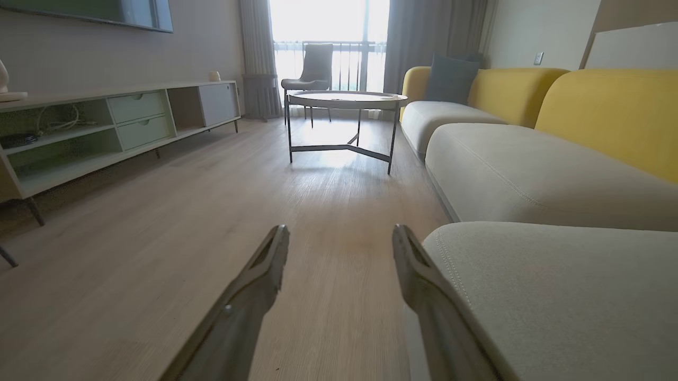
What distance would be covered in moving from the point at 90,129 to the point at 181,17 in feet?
5.378

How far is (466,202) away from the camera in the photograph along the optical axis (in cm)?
92.9

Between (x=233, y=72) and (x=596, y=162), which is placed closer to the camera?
(x=596, y=162)

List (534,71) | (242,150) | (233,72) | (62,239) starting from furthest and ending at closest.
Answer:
(233,72) → (242,150) → (534,71) → (62,239)

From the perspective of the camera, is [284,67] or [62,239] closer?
[62,239]

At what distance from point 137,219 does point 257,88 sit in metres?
2.669

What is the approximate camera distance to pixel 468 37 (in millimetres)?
3349

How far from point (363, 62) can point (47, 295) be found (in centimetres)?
371.5

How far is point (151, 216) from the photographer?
3.848 feet

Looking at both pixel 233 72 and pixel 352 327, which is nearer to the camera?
pixel 352 327

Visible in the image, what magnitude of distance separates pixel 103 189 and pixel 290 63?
9.400ft

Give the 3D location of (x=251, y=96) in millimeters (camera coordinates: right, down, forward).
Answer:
(-1140, -1222, 3428)

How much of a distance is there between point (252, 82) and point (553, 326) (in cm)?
368.9

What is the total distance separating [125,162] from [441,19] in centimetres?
375.2

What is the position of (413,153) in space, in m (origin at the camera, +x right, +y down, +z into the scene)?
(0.590, -0.278, 2.046)

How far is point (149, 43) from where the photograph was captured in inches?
79.10

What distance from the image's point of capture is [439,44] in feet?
11.147

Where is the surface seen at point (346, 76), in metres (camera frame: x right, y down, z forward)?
(0.111, -1.587, 3.678)

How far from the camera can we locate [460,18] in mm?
3270

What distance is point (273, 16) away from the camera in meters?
3.355

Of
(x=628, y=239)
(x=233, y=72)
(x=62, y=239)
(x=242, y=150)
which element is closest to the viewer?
(x=628, y=239)

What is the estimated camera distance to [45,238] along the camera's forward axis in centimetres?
101.1

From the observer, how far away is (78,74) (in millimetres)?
1523
